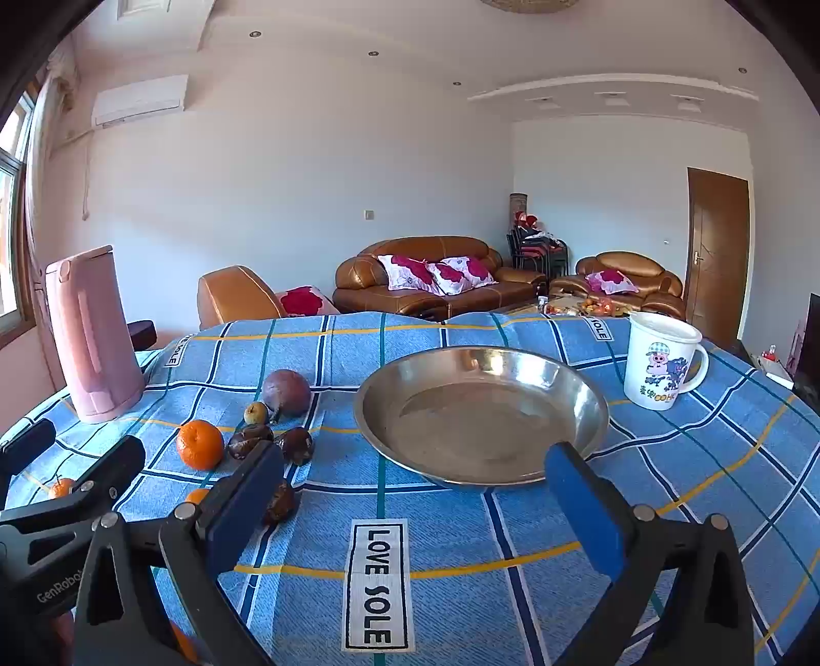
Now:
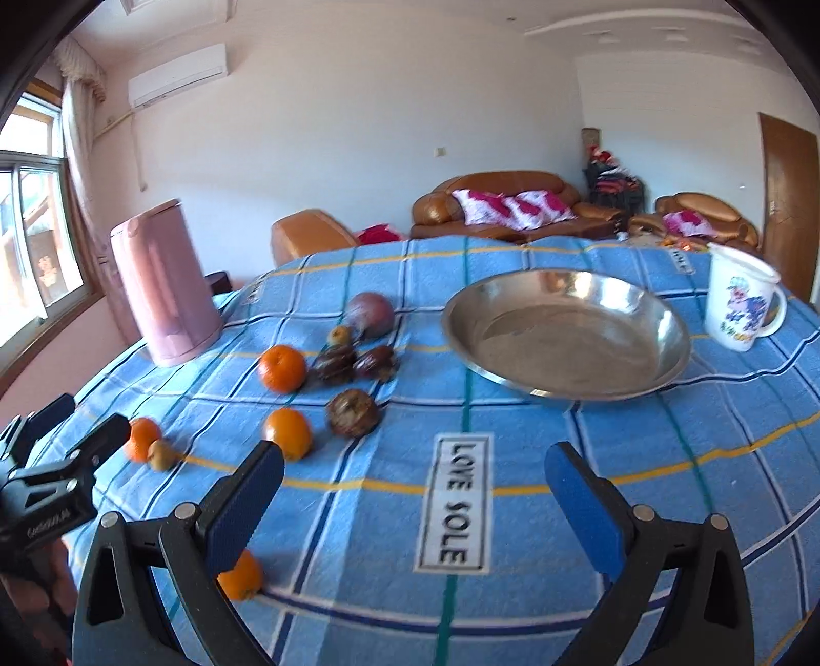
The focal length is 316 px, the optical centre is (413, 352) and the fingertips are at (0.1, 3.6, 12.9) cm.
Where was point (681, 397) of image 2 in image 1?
[600, 467]
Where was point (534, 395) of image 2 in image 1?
[446, 482]
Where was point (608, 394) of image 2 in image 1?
[520, 479]
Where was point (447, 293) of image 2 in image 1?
[362, 372]
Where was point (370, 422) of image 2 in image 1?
[286, 507]
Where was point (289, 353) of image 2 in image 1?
[206, 429]
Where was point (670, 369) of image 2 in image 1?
[588, 442]
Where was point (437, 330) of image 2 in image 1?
[351, 412]
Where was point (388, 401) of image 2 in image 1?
[304, 485]
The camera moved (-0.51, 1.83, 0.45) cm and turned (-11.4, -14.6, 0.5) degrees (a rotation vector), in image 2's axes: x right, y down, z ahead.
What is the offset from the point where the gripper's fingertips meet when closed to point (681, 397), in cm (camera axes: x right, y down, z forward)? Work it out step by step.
In image 1: (600, 467)
Lens distortion: too large to triangulate
Estimated depth ≈ 17.8 cm
Right of the camera ≈ 20.9 cm
Down from the camera ≈ 3.5 cm
From the fingertips = (right, down, depth) − fingertips = (20.9, 3.5, 17.8) − (0.1, 3.6, 12.9) = (20.8, -0.1, 4.9) cm
If I closed now, would that point be between the fingertips? no
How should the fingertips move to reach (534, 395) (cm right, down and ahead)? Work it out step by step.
In image 1: (446, 482)
Lens distortion: too large to triangulate
Estimated depth ≈ 18.0 cm
Right of the camera ≈ 7.3 cm
Down from the camera ≈ 2.6 cm
From the fingertips = (right, down, depth) − fingertips = (7.3, 2.6, 18.0) − (0.1, 3.6, 12.9) = (7.2, -1.0, 5.1) cm
If I closed now, would that point be between the fingertips? no
